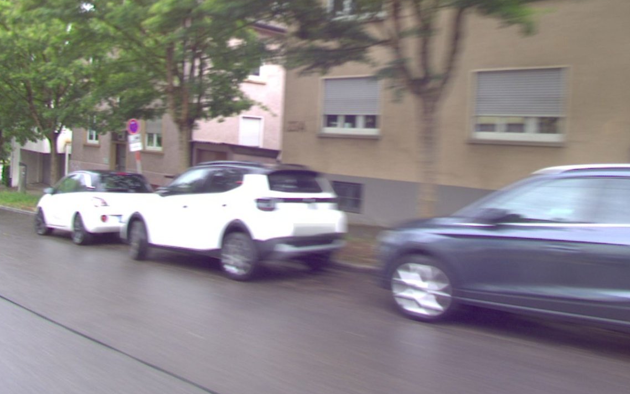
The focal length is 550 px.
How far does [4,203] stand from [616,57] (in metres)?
23.3

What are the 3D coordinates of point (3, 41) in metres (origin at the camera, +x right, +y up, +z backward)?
(-9.36, 4.55, -16.42)

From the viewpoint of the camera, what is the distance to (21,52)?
64.2 feet

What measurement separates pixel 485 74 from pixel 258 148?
13085mm

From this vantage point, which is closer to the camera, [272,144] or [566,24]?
[566,24]

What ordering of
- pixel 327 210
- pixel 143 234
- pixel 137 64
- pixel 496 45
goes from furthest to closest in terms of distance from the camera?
pixel 137 64, pixel 496 45, pixel 143 234, pixel 327 210

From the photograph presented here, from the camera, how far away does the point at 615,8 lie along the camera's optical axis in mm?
9995

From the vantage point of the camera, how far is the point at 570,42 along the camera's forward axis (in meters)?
10.6

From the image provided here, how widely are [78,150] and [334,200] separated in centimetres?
2384

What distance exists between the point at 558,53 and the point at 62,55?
12.7m

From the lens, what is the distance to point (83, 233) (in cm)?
1066

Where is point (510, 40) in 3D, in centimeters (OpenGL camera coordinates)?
(412, 319, -1135)

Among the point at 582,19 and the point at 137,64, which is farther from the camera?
the point at 137,64

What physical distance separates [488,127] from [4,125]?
2203 centimetres

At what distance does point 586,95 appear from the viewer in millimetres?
10446

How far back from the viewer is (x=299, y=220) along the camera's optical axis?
736cm

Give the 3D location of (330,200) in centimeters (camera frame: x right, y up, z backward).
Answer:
(22, -4, -789)

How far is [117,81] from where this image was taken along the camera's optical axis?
16.9 meters

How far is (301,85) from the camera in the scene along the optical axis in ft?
50.5

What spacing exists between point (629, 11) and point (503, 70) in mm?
2571

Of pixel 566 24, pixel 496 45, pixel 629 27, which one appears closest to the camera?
pixel 629 27

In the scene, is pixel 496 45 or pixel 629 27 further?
pixel 496 45

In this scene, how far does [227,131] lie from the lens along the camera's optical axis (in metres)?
22.1
